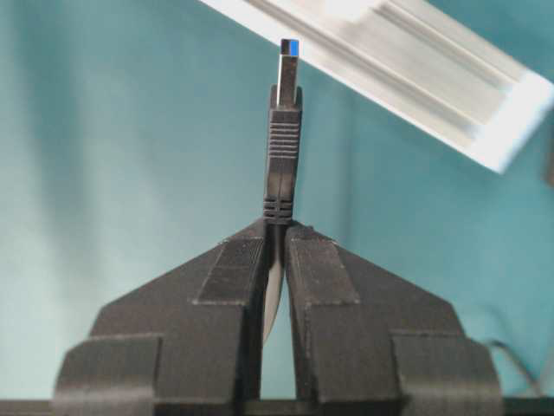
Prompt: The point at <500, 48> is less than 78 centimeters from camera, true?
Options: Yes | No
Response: Yes

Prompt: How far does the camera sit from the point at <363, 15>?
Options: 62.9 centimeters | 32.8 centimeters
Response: 32.8 centimeters

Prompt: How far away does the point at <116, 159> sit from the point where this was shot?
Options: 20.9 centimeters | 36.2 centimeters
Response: 36.2 centimeters

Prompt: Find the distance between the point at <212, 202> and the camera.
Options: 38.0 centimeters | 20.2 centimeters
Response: 38.0 centimeters

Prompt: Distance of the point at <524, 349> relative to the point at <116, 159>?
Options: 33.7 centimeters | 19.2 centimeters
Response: 33.7 centimeters

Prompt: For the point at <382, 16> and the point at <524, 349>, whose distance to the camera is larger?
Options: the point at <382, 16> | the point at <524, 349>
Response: the point at <524, 349>

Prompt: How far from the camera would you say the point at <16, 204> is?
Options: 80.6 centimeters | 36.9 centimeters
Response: 36.9 centimeters

